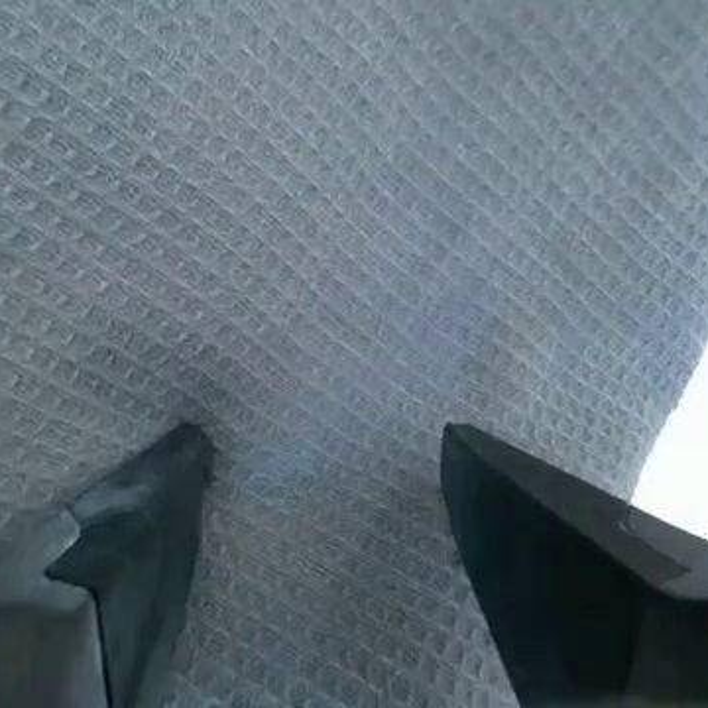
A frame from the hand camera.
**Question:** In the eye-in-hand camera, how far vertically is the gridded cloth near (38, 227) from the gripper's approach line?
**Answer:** 4.1 centimetres up.

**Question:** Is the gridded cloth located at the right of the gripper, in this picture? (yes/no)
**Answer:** No.

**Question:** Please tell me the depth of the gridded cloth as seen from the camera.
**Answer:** 9.1 centimetres.

